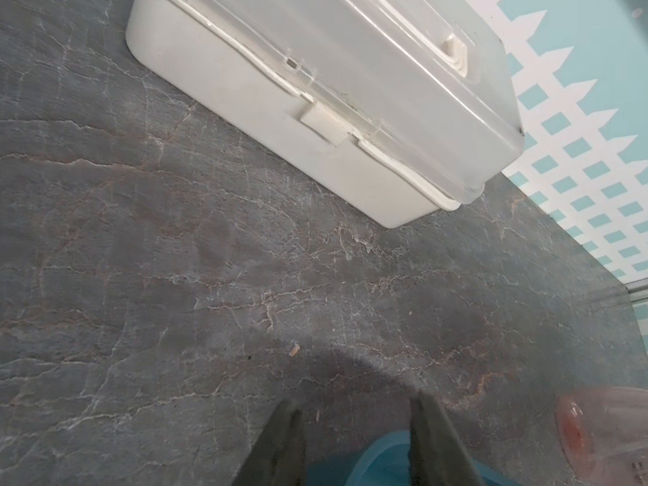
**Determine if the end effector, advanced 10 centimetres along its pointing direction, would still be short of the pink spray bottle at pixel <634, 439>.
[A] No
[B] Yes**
B

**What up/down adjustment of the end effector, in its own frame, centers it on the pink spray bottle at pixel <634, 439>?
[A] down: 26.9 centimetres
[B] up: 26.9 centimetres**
A

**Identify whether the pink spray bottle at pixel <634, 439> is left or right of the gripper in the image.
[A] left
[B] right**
B

